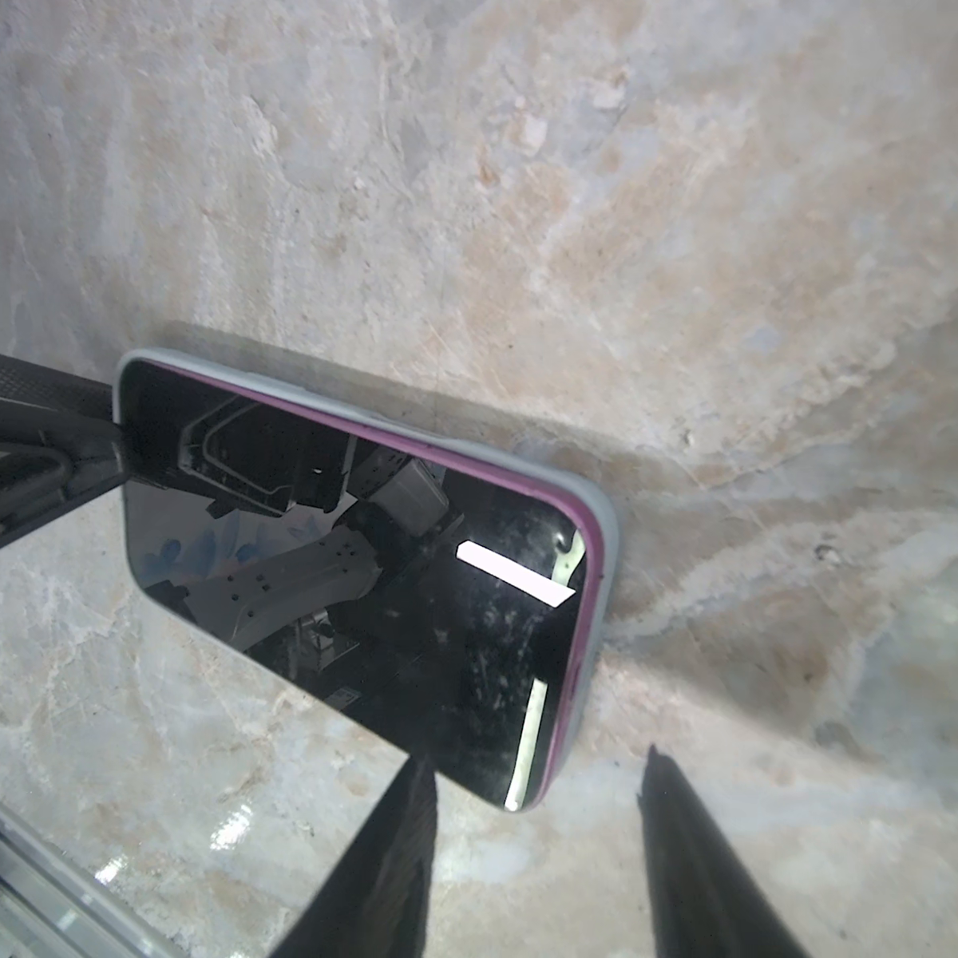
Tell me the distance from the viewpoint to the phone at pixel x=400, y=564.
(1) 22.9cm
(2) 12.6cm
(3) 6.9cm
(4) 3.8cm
(2)
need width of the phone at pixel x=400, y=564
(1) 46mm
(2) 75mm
(2)
